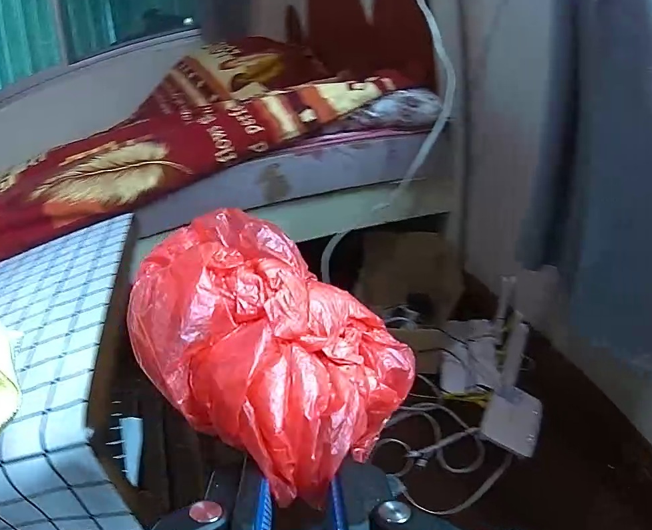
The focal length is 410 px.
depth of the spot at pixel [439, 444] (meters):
0.68
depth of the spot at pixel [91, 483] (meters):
0.24
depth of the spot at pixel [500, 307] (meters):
0.88
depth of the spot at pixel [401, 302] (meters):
1.04
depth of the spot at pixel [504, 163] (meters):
0.83
